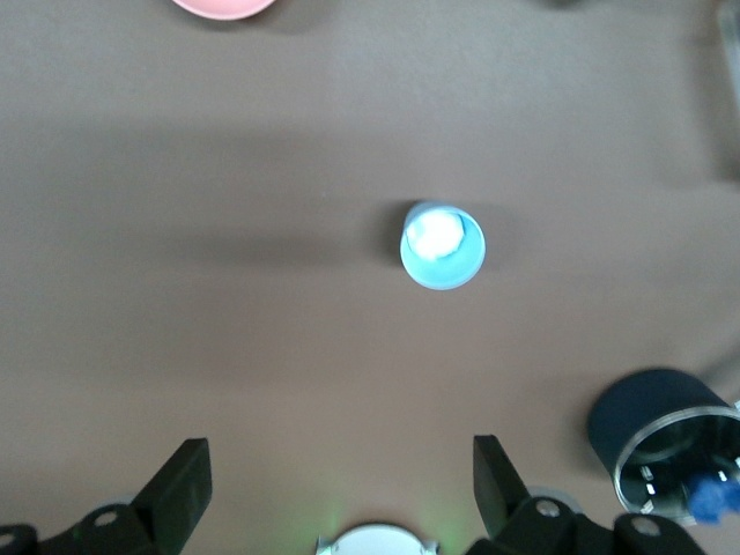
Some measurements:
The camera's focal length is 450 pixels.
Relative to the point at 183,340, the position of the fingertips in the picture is lower.
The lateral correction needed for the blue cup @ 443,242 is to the right.
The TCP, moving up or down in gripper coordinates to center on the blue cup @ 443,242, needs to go 0.06 m up.
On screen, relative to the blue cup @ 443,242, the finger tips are lower.
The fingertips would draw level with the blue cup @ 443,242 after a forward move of 0.30 m.
